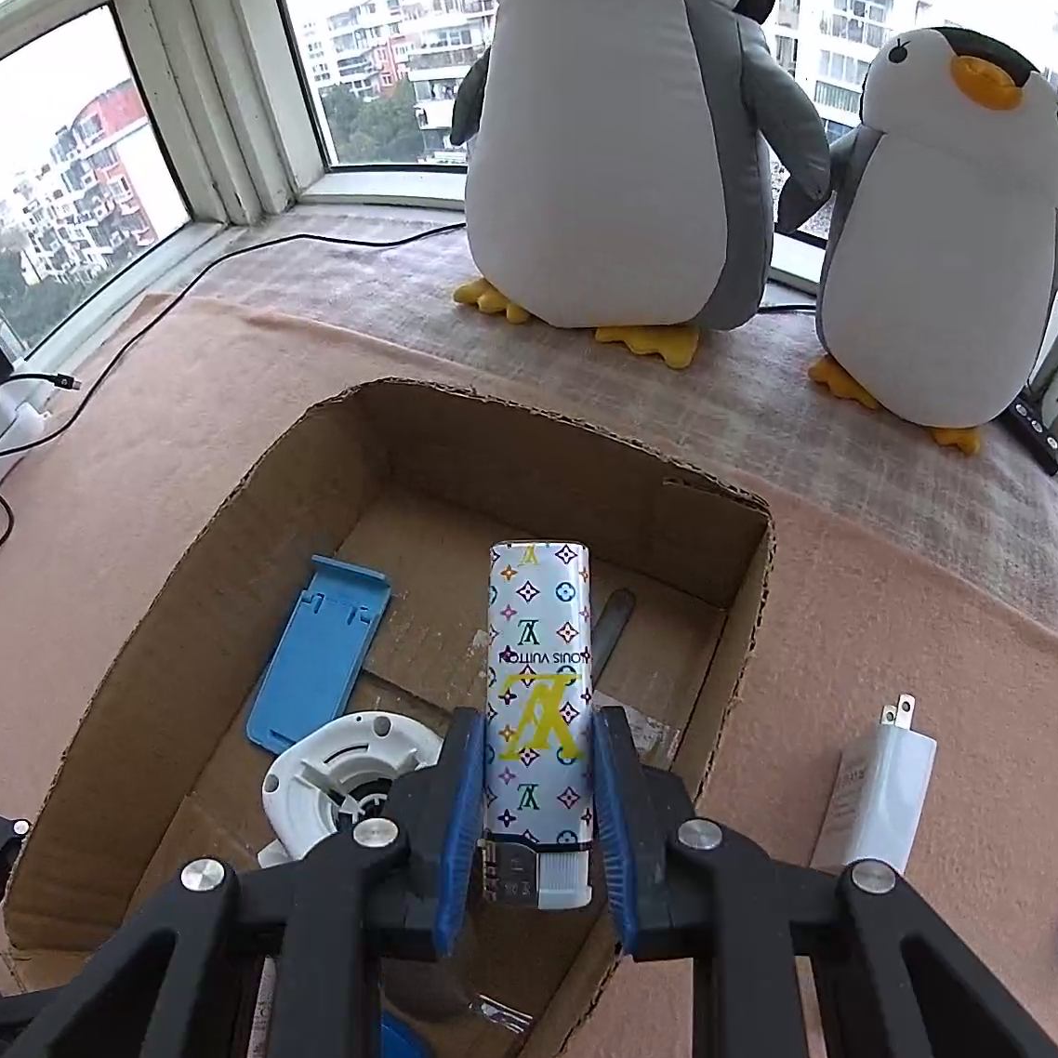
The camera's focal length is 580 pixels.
For a two-finger grasp, how wide is the patterned lighter?
A: 0.037 m
B: 0.020 m
=> B
What's the range from the camera to the box at column 402, row 479?
A: 0.243 m
B: 0.112 m
=> A
